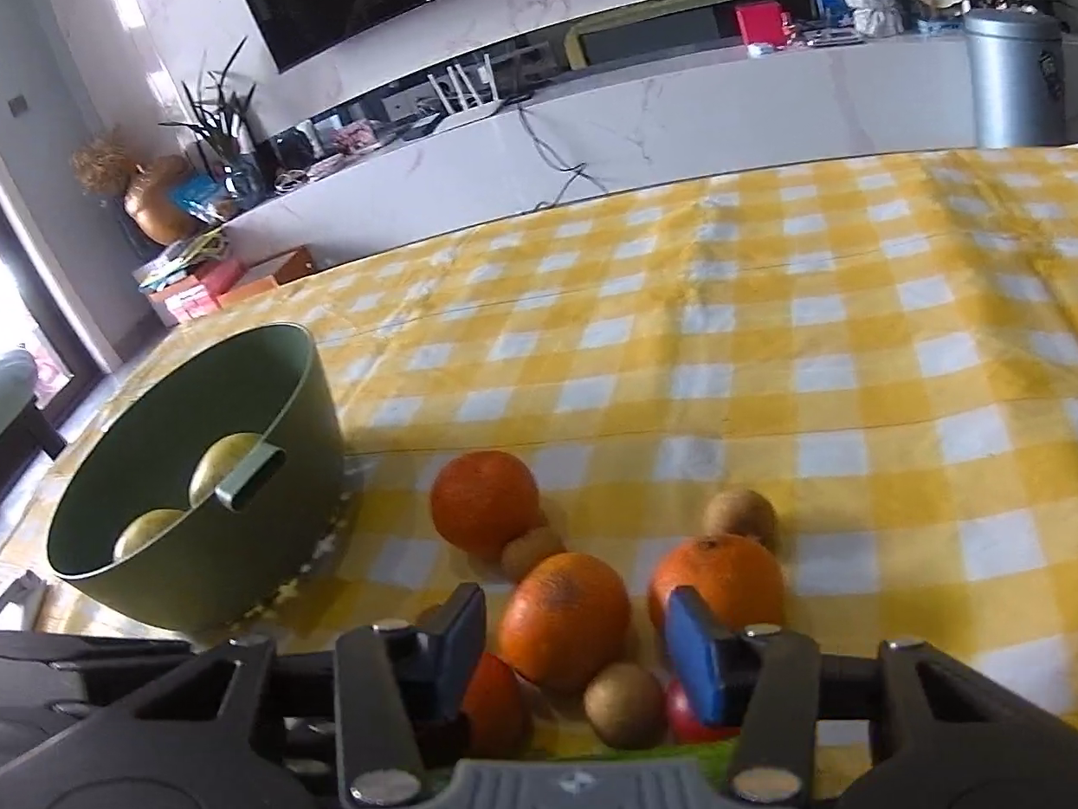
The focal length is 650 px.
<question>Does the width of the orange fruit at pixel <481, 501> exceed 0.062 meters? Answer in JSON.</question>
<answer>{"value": false}</answer>
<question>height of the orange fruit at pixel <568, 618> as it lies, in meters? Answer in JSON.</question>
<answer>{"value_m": 0.041}</answer>
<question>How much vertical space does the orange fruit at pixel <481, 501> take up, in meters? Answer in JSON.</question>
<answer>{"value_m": 0.036}</answer>
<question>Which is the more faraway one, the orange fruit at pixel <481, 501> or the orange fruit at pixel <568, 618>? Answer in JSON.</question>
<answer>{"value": "orange fruit at pixel <481, 501>"}</answer>
